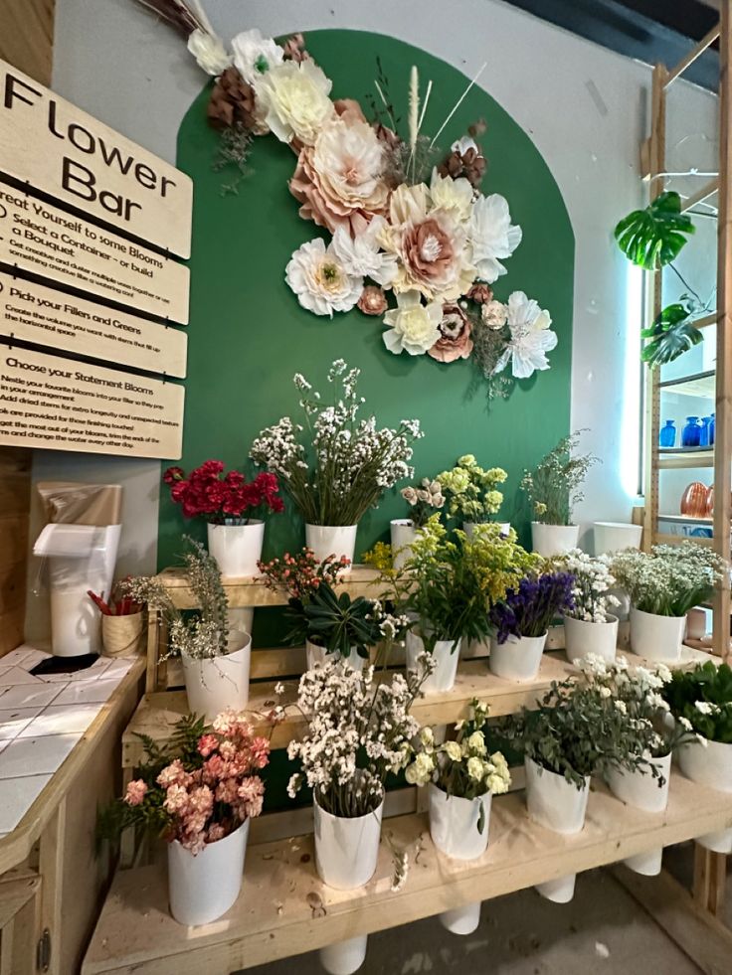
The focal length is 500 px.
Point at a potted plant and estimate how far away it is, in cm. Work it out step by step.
Position in the image: (568, 759)
Edge pixels: (548, 898), (580, 680)
Span in pixels = √((580 − 548)² + (898 − 680)²) = 220 px
Actual span ≈ 41.7 cm
Distance = focal length × actual span ÷ span in pixels = 500 × 41.7 ÷ 220 = 94.8 cm
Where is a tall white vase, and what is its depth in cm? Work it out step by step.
Position in the image: (458, 845)
Edge pixels: (457, 797), (464, 932)
Span in pixels = √((464 − 457)² + (932 − 797)²) = 135 px
Actual span ≈ 24.1 cm
Distance = focal length × actual span ÷ span in pixels = 500 × 24.1 ÷ 135 = 89.3 cm
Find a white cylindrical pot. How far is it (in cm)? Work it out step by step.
Position in the image: (645, 801)
Edge pixels: (646, 876), (650, 759)
Span in pixels = √((650 − 646)² + (876 − 759)²) = 117 px
Actual span ≈ 23.2 cm
Distance = focal length × actual span ÷ span in pixels = 500 × 23.2 ÷ 117 = 99.1 cm
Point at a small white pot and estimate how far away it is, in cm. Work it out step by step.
Position in the image: (555, 817)
Edge pixels: (551, 772), (564, 902)
Span in pixels = √((564 − 551)² + (902 − 772)²) = 131 px
Actual span ≈ 24.8 cm
Distance = focal length × actual span ÷ span in pixels = 500 × 24.8 ÷ 131 = 94.7 cm
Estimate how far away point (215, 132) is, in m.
1.07
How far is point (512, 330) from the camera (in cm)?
128.5
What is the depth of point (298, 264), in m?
1.11
